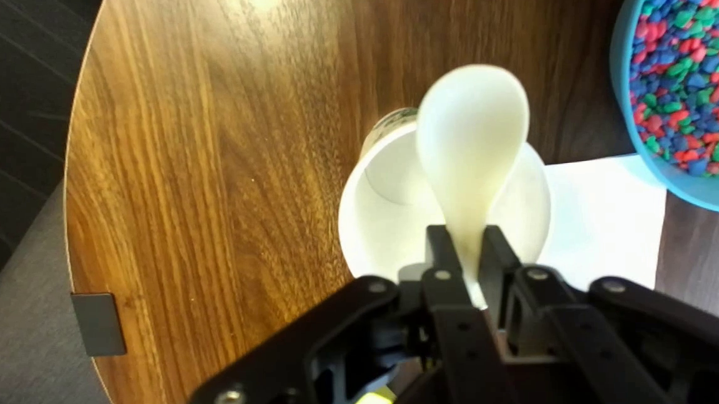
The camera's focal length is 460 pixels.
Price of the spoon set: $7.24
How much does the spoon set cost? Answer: $7.24
what is distance between pixel column 56, row 247 and pixel column 70, row 403
In m, please. Answer: 0.398 m
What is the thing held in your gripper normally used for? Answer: Scooping or stirring food
How far is the white spoon at column 472, row 120 located from pixel column 316, row 373 (m)? Answer: 0.100 m
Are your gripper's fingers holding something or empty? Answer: They are closed around the handle of a white spoon.
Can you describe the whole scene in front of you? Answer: My black gripper is holding a white spoon above a white, round container on a brown wooden table. A blue bowl of small red, green and blue pieces sits at the upper right, and a white sheet lies next to the container. Beyond the table's curved edge on the left, there is a grey floor.
